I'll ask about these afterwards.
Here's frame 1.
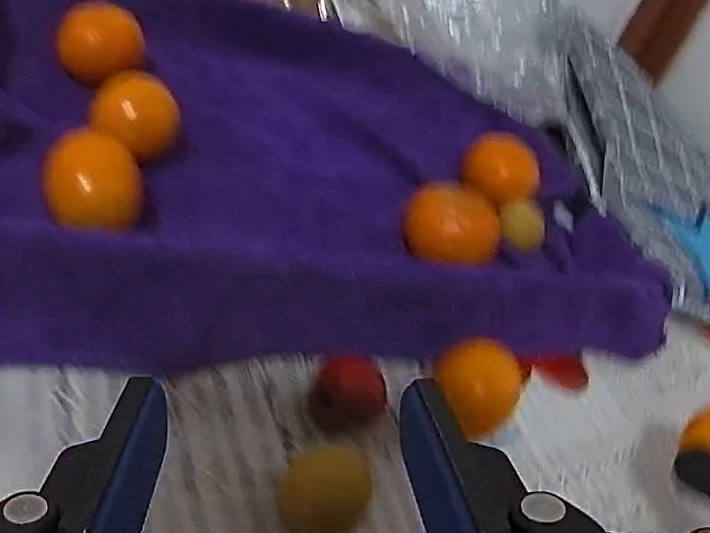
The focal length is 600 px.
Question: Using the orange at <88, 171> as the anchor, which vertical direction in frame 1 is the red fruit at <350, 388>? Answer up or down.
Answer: Down

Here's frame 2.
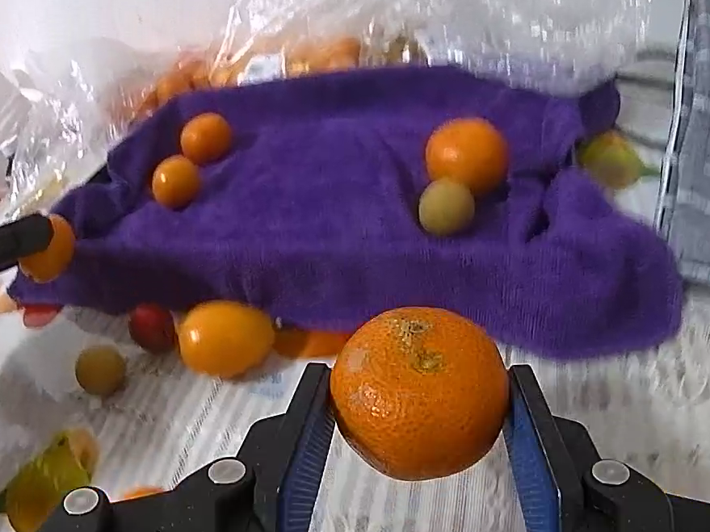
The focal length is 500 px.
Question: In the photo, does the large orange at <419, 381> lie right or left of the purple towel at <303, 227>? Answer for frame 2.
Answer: Right

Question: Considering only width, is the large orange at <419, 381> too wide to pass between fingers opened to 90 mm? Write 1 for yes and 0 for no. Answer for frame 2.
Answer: 0

